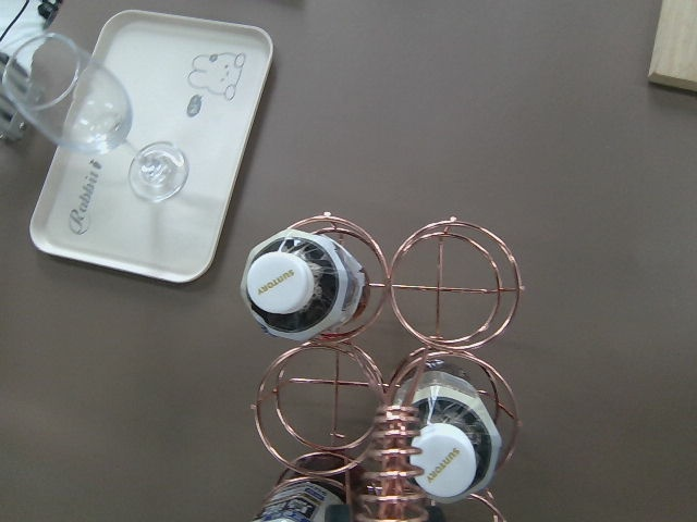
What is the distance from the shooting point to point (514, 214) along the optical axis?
1.727ft

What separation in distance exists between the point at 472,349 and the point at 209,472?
288 mm

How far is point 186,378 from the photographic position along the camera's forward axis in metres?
0.528

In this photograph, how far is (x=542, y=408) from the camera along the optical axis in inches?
19.05

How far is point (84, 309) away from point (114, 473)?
0.581 feet

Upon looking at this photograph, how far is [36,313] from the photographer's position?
1.841 ft

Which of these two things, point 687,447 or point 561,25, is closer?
point 687,447

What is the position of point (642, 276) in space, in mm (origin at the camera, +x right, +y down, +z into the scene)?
(289, 13, 499)

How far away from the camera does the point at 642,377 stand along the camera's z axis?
0.480 meters

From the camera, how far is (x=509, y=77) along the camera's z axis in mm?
559

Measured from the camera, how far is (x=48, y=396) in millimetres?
540

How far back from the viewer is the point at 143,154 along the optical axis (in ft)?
1.923

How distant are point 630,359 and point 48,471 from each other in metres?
0.596

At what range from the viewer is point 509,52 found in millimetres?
565

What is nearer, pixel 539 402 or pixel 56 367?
pixel 539 402

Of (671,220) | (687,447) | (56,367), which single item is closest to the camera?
(687,447)

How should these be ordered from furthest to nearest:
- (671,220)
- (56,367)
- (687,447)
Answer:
1. (56,367)
2. (671,220)
3. (687,447)

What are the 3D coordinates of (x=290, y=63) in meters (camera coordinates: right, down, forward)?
(-0.069, -0.235, 0.594)

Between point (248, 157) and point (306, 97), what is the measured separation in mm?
96

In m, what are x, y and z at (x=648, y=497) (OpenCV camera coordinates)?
(0.272, 0.213, 0.457)

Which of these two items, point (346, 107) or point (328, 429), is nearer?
point (328, 429)

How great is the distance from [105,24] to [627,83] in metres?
0.622

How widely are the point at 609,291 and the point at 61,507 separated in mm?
594
